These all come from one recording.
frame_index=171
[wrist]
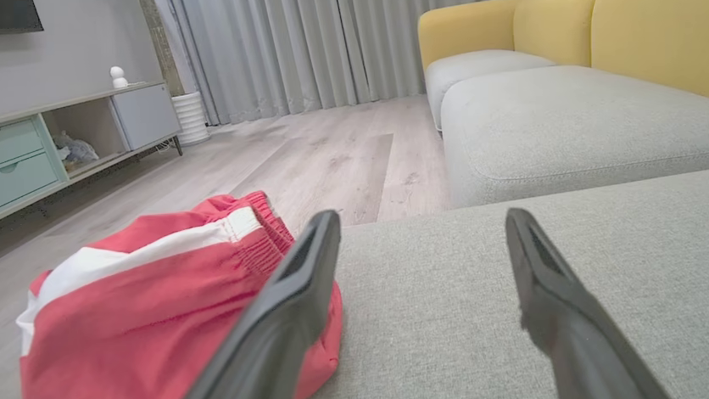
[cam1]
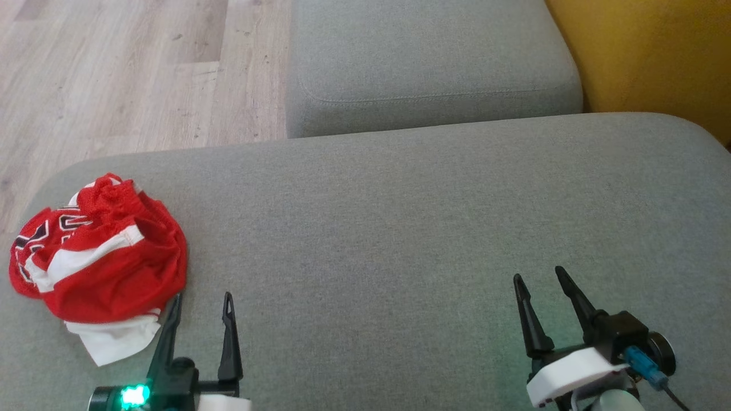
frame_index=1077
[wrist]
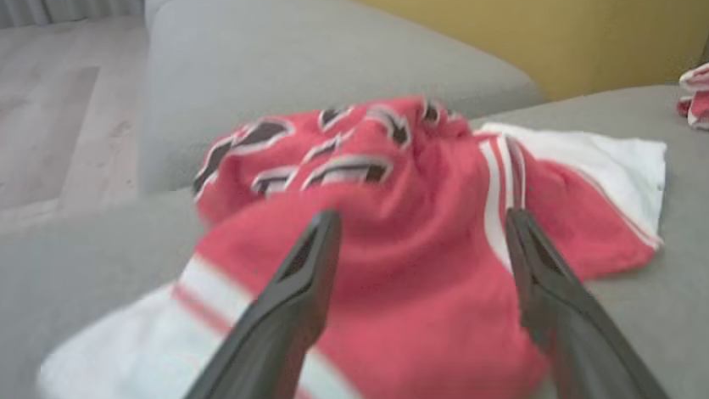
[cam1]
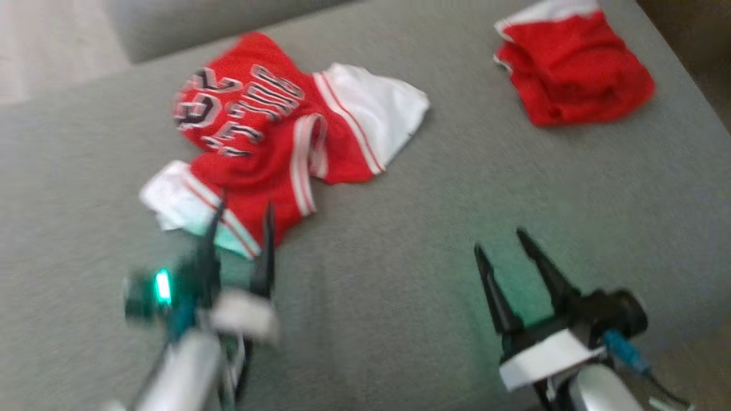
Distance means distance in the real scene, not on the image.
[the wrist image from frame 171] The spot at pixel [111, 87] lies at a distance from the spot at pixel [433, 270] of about 312 centimetres.
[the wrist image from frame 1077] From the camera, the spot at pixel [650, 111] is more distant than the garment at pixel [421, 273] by 23 centimetres.
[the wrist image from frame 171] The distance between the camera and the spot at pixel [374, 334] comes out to 28 centimetres.
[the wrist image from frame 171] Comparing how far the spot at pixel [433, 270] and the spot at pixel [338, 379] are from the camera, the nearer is the spot at pixel [338, 379].
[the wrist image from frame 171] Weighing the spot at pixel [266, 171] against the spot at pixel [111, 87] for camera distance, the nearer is the spot at pixel [266, 171].
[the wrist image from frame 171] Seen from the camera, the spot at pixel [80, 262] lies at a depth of 21 centimetres.
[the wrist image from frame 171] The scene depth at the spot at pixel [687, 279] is 25 centimetres.
